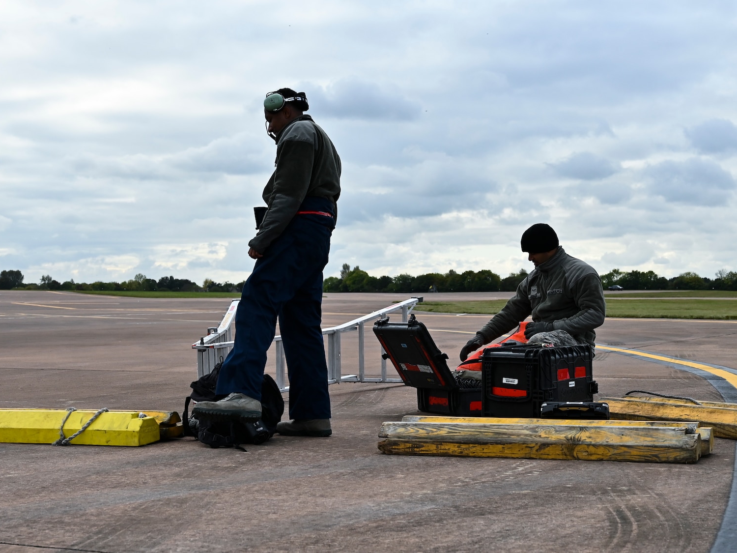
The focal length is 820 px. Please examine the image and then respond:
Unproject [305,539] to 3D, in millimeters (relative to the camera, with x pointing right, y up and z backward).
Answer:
(-221, -929, -2892)

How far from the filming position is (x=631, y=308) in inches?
1319

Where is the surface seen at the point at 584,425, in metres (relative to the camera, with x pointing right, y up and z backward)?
(1.17, -0.81, -4.42)

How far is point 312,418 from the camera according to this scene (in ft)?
17.8

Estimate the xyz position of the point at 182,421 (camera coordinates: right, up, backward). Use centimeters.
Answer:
(-125, -97, -549)

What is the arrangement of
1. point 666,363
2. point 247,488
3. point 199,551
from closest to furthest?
point 199,551 < point 247,488 < point 666,363

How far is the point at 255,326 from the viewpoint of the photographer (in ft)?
16.3

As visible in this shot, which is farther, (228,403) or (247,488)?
(228,403)

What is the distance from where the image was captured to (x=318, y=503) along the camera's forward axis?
3441mm

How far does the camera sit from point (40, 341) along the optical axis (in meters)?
17.1

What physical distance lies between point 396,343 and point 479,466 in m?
2.14

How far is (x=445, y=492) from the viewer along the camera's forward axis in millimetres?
3598

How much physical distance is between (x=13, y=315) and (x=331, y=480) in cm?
2992

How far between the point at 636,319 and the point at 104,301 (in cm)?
3910

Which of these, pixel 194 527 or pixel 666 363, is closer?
pixel 194 527

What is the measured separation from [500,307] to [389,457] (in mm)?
32839

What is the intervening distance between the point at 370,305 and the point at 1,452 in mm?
33661

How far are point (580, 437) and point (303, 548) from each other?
2.03 m

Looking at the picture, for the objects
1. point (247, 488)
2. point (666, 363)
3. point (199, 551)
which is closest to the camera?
point (199, 551)

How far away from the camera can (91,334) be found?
1945 centimetres

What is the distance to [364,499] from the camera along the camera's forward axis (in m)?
3.49

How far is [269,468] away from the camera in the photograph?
4.27m

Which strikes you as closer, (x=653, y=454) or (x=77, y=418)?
(x=653, y=454)
